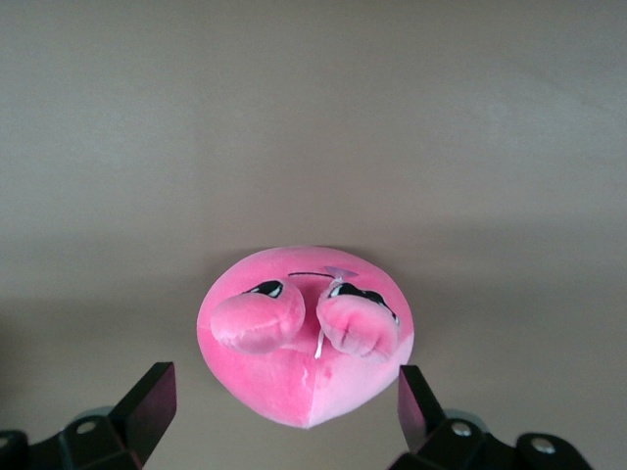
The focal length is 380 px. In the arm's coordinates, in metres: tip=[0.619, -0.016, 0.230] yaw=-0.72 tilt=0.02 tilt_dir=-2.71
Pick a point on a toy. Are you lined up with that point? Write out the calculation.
Toy: at (306, 327)
Spot straight below the gripper: (297, 325)
Gap right in the image: about 0.005 m
Gap up in the image: about -0.012 m
Image right, in the arm's axes = (cos(yaw), sin(yaw)) = (cos(-0.72), sin(-0.72)) = (0.752, -0.659)
Image up, in the arm's axes = (-sin(yaw), cos(yaw)) = (0.659, 0.752)
Move = gap right * image right + gap up * image up = 0.005 * (0.752, -0.659) + (-0.012) * (0.659, 0.752) = (-0.004, -0.012) m
Goal = tip + move = (0.619, -0.016) + (-0.004, -0.012) = (0.615, -0.028) m
Distance to move = sqrt((-0.004)^2 + (-0.012)^2) = 0.013 m
Lined up (within 0.02 m)? 0.013 < 0.02, so yes
